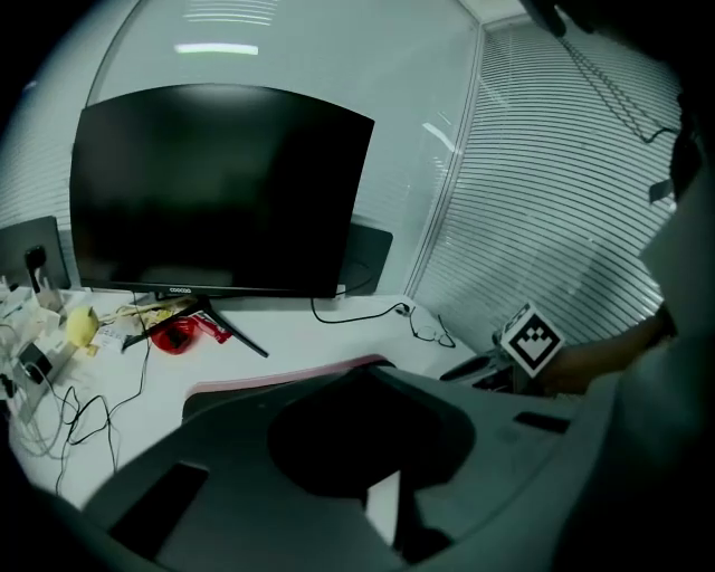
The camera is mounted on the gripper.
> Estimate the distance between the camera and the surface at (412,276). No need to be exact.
The distance from the camera to the surface at (412,276) is 735 millimetres.
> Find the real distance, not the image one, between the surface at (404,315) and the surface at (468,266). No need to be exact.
Going straight from the surface at (404,315) to the surface at (468,266) covers 295 millimetres.
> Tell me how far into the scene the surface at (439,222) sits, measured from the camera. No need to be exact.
The camera sees the surface at (439,222) at a depth of 636 millimetres.
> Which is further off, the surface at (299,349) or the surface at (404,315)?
For the surface at (299,349) versus the surface at (404,315), the deeper object is the surface at (404,315).
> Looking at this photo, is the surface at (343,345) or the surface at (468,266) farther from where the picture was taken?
Depth comparison of the surface at (343,345) and the surface at (468,266): the farther is the surface at (468,266).
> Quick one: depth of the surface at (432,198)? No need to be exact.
The distance from the camera to the surface at (432,198) comes out to 599 millimetres.
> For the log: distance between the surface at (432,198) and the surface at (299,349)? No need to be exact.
Between the surface at (432,198) and the surface at (299,349), the distance is 692 millimetres.
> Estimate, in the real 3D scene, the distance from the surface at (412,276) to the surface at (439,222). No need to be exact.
The actual distance between the surface at (412,276) and the surface at (439,222) is close to 257 millimetres.
